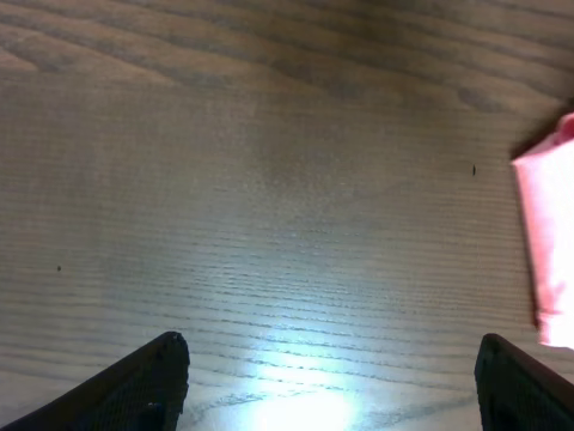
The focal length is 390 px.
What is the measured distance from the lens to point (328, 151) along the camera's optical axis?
22.8 cm

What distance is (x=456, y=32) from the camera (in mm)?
219

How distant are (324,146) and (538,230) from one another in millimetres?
143

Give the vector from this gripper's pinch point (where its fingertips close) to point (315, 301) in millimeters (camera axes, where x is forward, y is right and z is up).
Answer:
(142, 9, -18)

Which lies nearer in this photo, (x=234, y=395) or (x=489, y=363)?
(x=489, y=363)

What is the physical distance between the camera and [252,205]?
0.232m

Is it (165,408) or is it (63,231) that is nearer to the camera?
(165,408)

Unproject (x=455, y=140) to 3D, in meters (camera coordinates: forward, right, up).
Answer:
(0.225, 0.101, 0.045)

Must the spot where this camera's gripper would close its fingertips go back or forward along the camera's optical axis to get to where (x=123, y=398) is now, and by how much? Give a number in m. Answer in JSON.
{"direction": "back", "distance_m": 0.021}

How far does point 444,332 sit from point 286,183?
13.6 centimetres

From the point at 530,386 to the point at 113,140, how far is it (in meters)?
0.229

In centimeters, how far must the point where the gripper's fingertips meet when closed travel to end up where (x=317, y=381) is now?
16.2

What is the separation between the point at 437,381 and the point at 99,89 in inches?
10.52

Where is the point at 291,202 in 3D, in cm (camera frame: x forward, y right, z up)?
(23.1, 0.3, 0.7)

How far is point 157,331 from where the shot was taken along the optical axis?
0.241 meters

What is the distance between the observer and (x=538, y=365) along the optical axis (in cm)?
7.0

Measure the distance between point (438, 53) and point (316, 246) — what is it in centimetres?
13.5

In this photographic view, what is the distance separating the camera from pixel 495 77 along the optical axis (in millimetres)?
220

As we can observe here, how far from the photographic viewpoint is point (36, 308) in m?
0.241

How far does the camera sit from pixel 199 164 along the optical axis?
9.08 inches

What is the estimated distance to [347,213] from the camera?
0.231 metres

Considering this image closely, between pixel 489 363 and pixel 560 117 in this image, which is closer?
pixel 489 363

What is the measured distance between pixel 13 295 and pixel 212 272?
11.4 centimetres

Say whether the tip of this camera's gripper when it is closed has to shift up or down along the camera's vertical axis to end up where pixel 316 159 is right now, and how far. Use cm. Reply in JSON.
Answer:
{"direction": "up", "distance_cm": 6.7}

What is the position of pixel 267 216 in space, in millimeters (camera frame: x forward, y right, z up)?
(232, -11, 0)
